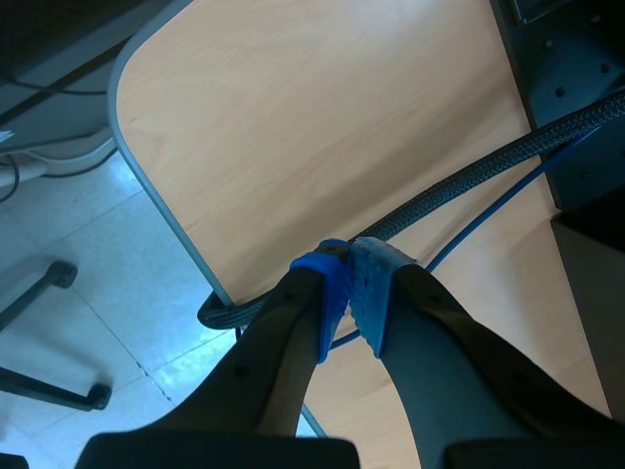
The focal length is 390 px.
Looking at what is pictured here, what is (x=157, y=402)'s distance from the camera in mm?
1181

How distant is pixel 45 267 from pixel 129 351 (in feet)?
1.050

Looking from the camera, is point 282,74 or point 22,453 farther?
point 22,453

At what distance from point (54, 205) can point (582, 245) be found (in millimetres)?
1093

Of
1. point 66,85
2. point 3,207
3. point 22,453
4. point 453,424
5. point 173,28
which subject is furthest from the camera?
point 22,453

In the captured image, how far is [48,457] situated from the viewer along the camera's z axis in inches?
48.37

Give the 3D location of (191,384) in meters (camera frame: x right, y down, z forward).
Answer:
(-0.363, 0.452, 1.165)

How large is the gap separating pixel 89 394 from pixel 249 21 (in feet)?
4.134

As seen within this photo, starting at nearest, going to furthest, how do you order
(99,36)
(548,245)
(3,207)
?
1. (548,245)
2. (99,36)
3. (3,207)

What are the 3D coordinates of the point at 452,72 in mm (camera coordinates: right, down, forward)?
(89, -103, 248)

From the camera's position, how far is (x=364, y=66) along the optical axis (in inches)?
9.60

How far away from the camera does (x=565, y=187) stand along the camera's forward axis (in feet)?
0.876

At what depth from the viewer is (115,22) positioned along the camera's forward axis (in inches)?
15.42

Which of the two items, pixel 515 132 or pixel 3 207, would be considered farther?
pixel 3 207

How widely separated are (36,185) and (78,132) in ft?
0.892

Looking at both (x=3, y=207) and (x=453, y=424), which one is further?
(x=3, y=207)

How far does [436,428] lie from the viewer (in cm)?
8.4

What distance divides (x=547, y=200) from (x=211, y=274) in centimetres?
24.6

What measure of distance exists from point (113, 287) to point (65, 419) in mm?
501

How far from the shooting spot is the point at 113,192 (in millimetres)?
969

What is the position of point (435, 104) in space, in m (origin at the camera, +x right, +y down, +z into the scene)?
(0.080, -0.084, 0.253)

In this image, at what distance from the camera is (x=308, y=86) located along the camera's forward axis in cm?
24.6

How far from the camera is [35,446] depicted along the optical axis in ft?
3.979
